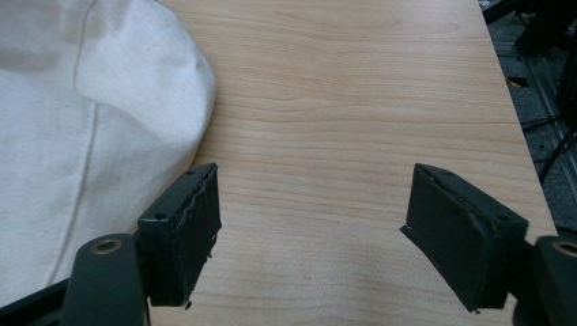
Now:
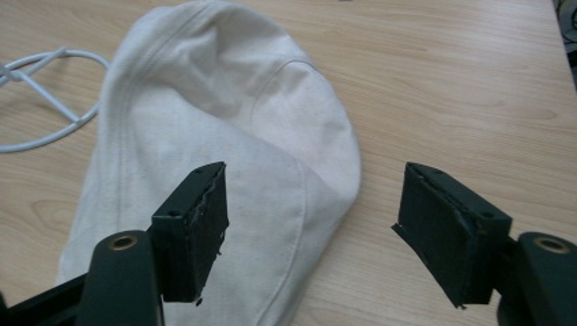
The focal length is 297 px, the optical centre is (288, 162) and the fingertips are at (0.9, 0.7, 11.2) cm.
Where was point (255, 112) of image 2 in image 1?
[81, 63]
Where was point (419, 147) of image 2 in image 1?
[301, 80]
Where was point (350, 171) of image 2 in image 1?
[193, 114]
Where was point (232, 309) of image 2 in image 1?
out of view
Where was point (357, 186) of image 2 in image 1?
[199, 131]
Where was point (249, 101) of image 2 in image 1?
[72, 50]
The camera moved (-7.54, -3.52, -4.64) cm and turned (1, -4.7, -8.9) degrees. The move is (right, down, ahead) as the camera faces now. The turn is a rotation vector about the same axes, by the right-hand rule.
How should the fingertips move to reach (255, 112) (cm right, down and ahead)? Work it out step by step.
In image 1: (81, 63)
Lens distortion: small
Corrected for the turn = (81, 63) rotated by (-1, 4.7, 8.9) degrees = (132, 46)
Disparity in x = 132 - 255 = -123 px
Pixels from centre = 132 - 288 = -156 px
Depth = (focal length * move right - pixels from centre * move ahead) / disparity = (297 * (-7.54) - (-156) * (-4.64)) / (-123) = (-2239.38 - 723.84) / (-123) = -2963.22 / (-123) = 24.1 cm
Right of the camera = (x - centre x) * depth / focal length = (255 - 288) * 24.1 / 297 = -2.7 cm
Down from the camera = (y - centre y) * depth / focal length = (112 - 162) * 24.1 / 297 = -4.1 cm
From the fingertips = (right, down, depth) - fingertips = (-2.7, -4.1, 24.1) - (0.9, 0.7, 11.2) = (-3.6, -4.8, 12.9) cm
Between the fingers? no
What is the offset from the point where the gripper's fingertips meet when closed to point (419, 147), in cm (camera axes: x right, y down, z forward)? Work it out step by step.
In image 1: (301, 80)
Lens distortion: small
Corrected for the turn = (301, 80) rotated by (-1, 4.7, 8.9) degrees = (338, 90)
Disparity in x = 338 - 419 = -81 px
Pixels from centre = 338 - 288 = 50 px
Depth = (focal length * move right - pixels from centre * move ahead) / disparity = (297 * (-7.54) - 50 * (-4.64)) / (-81) = (-2239.38 - (-232)) / (-81) = -2007.38 / (-81) = 24.8 cm
Right of the camera ~ 11.1 cm
Down from the camera ~ -1.3 cm
From the fingertips = (right, down, depth) - fingertips = (11.1, -1.3, 24.8) - (0.9, 0.7, 11.2) = (10.2, -2.0, 13.6) cm
Between the fingers? no
